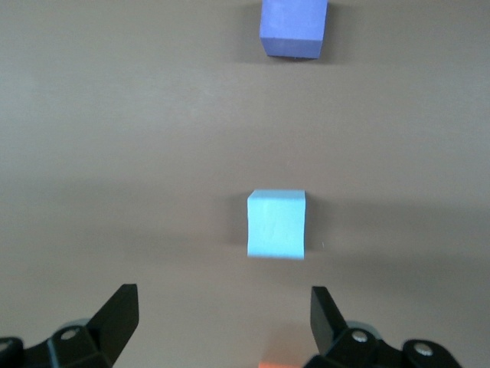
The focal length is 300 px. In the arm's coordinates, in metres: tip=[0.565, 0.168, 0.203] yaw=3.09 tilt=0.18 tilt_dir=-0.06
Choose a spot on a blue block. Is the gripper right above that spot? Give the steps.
Blue block: at (276, 223)
Spot straight below the gripper: (259, 227)
Error right in the image ~ 0.017 m
Error up in the image ~ 0.004 m
Image right, in the arm's axes = (cos(yaw), sin(yaw)) = (cos(3.09), sin(3.09)) = (-0.999, 0.052)
Image up, in the arm's axes = (-sin(yaw), cos(yaw)) = (-0.052, -0.999)
Move = error right * image right + error up * image up = 0.017 * (-0.999, 0.052) + 0.004 * (-0.052, -0.999) = (-0.017, -0.003) m
Goal = tip + move = (0.565, 0.168) + (-0.017, -0.003) = (0.548, 0.165) m
Distance to move = sqrt((-0.017)**2 + (-0.003)**2) = 0.017 m
Lined up (within 0.02 m)? 0.017 < 0.02, so yes
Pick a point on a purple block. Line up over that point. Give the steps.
Purple block: at (294, 26)
Spot straight below the gripper: (259, 227)
Error right in the image ~ 0.034 m
Error up in the image ~ 0.193 m
Image right, in the arm's axes = (cos(yaw), sin(yaw)) = (cos(3.09), sin(3.09)) = (-0.999, 0.052)
Image up, in the arm's axes = (-sin(yaw), cos(yaw)) = (-0.052, -0.999)
Move = error right * image right + error up * image up = 0.034 * (-0.999, 0.052) + 0.193 * (-0.052, -0.999) = (-0.044, -0.191) m
Goal = tip + move = (0.565, 0.168) + (-0.044, -0.191) = (0.521, -0.023) m
Distance to move = sqrt((-0.044)**2 + (-0.191)**2) = 0.196 m
Lined up before moving (within 0.02 m)? 0.196 >= 0.02, so no
